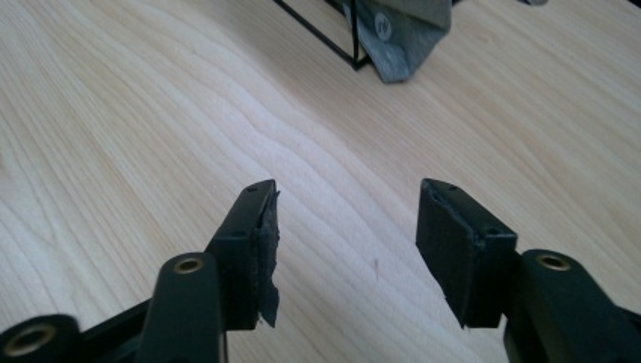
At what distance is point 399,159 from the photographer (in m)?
0.190

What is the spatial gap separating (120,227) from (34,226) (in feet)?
0.116

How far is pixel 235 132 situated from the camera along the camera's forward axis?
0.181 metres

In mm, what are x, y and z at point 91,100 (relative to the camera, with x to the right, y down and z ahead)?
(-123, -44, 176)

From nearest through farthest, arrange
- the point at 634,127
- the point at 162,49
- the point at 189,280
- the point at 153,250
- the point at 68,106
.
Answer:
the point at 189,280, the point at 153,250, the point at 68,106, the point at 162,49, the point at 634,127

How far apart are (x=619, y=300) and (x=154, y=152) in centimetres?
25.4

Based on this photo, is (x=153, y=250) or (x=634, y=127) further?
(x=634, y=127)

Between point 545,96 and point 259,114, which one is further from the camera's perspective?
point 545,96

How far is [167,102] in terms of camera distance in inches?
7.20

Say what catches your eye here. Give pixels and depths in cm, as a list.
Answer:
- cloth [401,34]: 20.2 cm

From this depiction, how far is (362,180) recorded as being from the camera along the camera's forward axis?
0.180 m

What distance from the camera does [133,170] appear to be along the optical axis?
162 mm

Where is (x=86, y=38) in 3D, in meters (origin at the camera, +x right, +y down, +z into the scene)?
(-0.139, -0.085, 0.195)

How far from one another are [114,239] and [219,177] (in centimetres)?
5.4

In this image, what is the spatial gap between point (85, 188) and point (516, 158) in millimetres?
240

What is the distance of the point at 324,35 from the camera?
0.737 feet

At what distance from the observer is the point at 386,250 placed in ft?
0.537

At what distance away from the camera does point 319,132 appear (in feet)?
0.622
